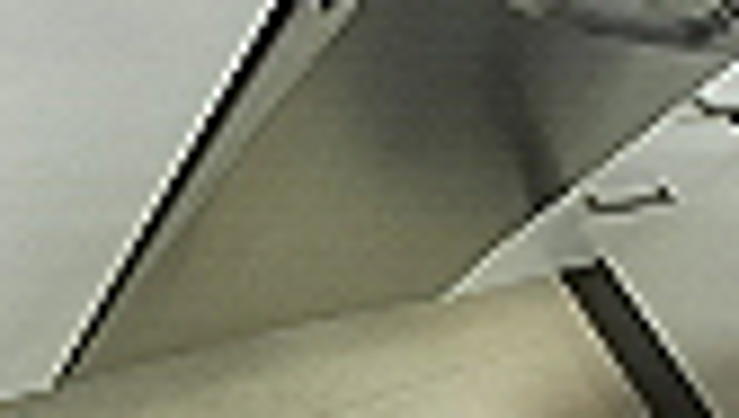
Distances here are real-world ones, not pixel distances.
Based on this photo, what's the distance between the point at (22, 404) and the point at (690, 155)? No need to be exact. Spell it out.
One hundred four centimetres
what is distance of the point at (316, 369) to the camera
No need to be exact. Spell it out.
One hundred twenty-five centimetres
What's nearer the camera in this picture, the point at (618, 297) or the point at (200, 84)?
The point at (200, 84)
Estimate the distance from the camera to the point at (22, 404). No need to be exact. Spell it out.
One hundred centimetres
how much further back is the point at (690, 155) compared to the point at (4, 386)
No need to be exact. Spell it out.
Forty-two centimetres
